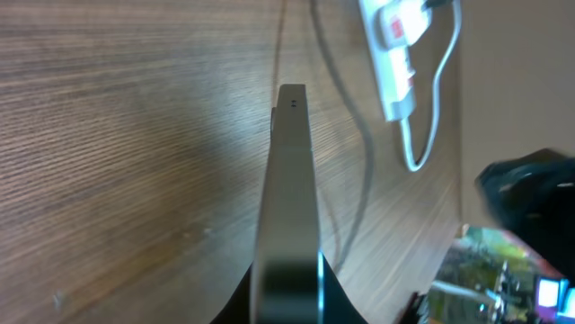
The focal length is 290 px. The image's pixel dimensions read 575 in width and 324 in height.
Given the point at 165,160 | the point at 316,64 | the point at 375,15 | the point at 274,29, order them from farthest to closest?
the point at 375,15, the point at 316,64, the point at 274,29, the point at 165,160

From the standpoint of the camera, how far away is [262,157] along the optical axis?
0.234 m

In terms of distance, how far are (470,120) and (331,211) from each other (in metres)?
0.626

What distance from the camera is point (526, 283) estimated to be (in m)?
2.001

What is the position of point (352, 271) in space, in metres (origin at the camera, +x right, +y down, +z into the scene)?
(0.079, 0.133, 0.357)

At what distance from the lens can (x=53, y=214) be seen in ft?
0.444

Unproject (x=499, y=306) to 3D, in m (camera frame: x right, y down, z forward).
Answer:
(1.371, 0.933, 1.872)

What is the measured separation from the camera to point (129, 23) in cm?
15.6

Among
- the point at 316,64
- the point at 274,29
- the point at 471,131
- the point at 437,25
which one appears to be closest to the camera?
the point at 274,29

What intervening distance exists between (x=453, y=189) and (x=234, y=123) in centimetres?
69.5

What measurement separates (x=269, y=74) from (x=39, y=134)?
6.08 inches

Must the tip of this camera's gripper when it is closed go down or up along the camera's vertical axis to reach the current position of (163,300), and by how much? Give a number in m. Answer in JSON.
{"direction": "down", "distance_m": 0.050}

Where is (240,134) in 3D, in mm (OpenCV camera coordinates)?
(-35, -21, 216)

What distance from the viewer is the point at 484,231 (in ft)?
7.414

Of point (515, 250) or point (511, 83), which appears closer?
point (511, 83)

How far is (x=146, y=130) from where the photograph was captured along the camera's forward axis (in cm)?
16.5

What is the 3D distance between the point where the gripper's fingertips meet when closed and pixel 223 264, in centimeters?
13.0

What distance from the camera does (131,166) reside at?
0.525ft

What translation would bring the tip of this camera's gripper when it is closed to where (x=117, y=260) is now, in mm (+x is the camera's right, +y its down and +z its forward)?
(-92, 19, 62)

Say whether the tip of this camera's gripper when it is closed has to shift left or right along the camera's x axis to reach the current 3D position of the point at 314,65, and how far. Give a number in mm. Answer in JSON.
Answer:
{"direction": "right", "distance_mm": 25}

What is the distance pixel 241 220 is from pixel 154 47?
0.129m

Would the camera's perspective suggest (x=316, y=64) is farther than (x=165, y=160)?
Yes

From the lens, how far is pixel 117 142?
0.506 ft

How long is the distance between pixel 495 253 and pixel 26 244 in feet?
8.834

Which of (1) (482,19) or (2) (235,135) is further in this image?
(1) (482,19)

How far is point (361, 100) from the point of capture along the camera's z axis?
0.349 meters

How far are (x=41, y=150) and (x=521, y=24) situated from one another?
2.742 ft
